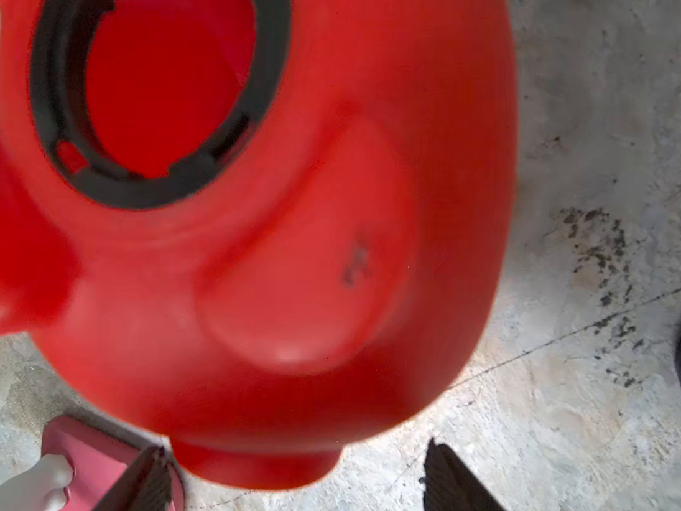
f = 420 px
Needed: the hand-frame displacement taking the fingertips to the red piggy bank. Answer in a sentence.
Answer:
Along the gripper's own axes, the red piggy bank is offset from the fingertips by 0.001 meters left, 0.087 meters up and 0.004 meters back.
